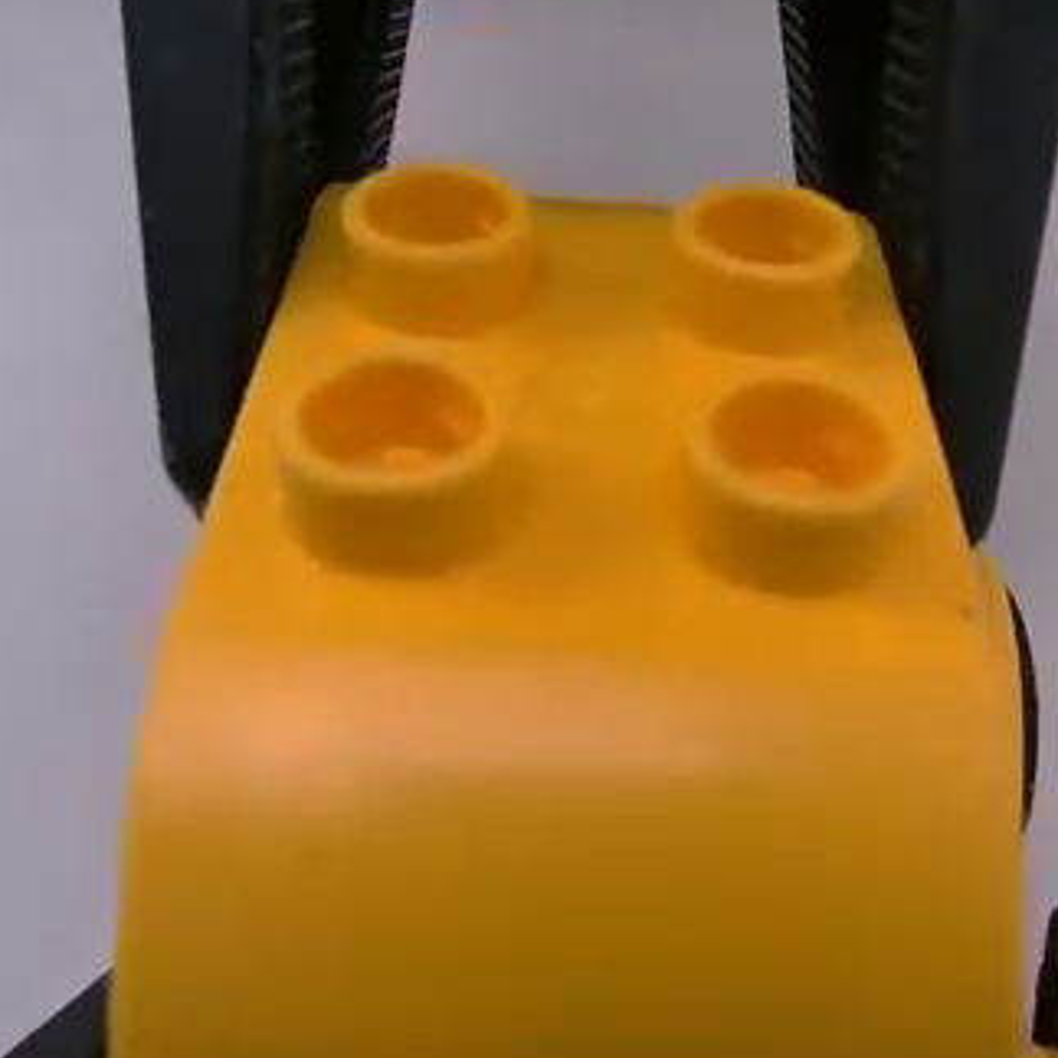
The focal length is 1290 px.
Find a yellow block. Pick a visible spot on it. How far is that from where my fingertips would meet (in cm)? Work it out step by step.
Where the fingertips would meet: at (629, 990), depth ≈ 9.5 cm
Yellow block: at (574, 928), depth ≈ 4.7 cm
Ahead = object depth - fingertip depth = 4.7 - 9.5 = -4.8 cm
Right of the fingertips ≈ -0.2 cm
Down from the fingertips ≈ -2.0 cm
Straight-line distance = √(ahead² + right² + down²) = √((-4.8)² + (-0.2)² + (-2.0)²) = 5.2 cm
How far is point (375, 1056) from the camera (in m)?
0.047
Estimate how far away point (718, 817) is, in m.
0.048
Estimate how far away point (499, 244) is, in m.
0.069
